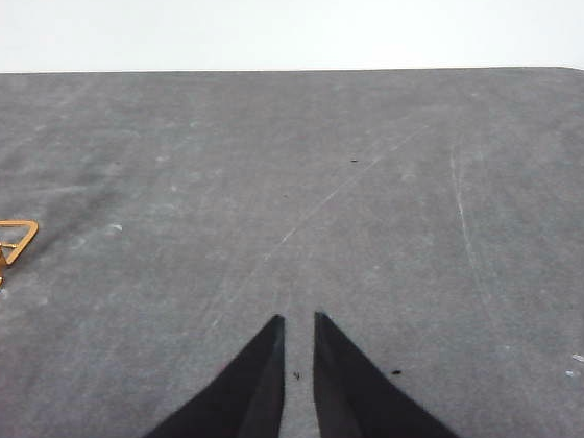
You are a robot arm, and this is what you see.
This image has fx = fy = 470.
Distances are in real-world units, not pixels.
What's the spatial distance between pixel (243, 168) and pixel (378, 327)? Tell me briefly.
Somewhere around 21.7 cm.

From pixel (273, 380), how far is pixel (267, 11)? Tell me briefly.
Straight line: 61.5 cm.

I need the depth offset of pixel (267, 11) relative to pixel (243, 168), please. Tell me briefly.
Roughly 19.4 cm farther from the camera.

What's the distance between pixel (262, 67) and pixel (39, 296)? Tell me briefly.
Around 46.8 cm, point to point.

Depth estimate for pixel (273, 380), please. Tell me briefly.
About 9.6 cm from the camera.

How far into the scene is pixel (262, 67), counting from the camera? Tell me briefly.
About 66.7 cm.

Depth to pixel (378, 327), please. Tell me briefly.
Roughly 27.2 cm from the viewpoint.

